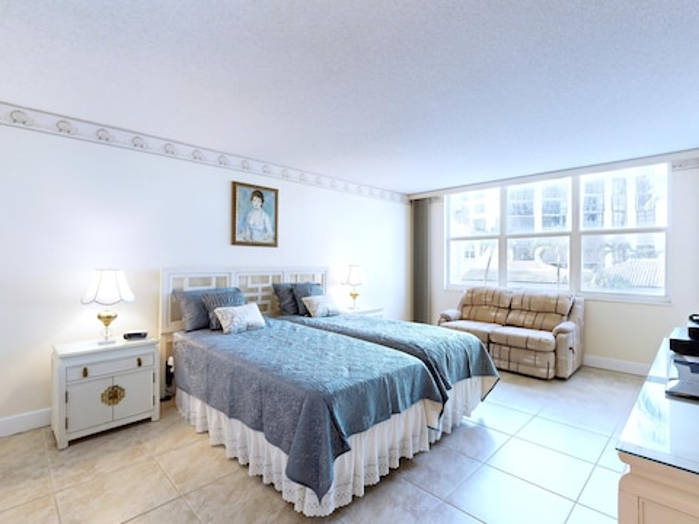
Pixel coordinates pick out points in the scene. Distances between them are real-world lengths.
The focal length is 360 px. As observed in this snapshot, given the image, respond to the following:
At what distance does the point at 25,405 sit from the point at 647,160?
6236mm

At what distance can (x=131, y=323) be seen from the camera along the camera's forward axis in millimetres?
3166

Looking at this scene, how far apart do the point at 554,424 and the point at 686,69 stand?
101 inches

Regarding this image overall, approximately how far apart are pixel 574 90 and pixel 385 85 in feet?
4.20

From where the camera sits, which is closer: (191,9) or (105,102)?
(191,9)

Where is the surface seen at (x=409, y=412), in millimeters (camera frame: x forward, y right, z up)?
(2332, 387, -977)

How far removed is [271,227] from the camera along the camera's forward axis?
4200mm

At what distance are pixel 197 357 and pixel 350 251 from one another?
288 cm

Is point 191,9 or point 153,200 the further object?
point 153,200

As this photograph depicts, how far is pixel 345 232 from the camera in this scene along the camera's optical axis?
5.13m

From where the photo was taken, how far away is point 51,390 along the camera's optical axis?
271cm

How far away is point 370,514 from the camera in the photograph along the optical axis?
1858 mm

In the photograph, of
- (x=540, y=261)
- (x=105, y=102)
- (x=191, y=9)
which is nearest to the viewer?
(x=191, y=9)

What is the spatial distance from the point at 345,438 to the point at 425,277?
451 centimetres

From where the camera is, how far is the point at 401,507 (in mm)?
1917

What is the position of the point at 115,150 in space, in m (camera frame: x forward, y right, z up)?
(3.07, -2.05, 0.98)

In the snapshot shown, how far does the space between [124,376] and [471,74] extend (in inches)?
127

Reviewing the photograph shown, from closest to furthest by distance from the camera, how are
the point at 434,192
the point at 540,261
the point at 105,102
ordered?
the point at 105,102 → the point at 540,261 → the point at 434,192

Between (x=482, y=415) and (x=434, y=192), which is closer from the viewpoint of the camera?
(x=482, y=415)

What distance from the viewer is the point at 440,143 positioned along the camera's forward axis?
3497 mm

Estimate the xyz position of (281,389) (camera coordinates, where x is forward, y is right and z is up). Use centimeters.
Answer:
(195, -38, -70)

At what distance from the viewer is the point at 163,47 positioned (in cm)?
192

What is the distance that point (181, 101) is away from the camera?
2.57 metres
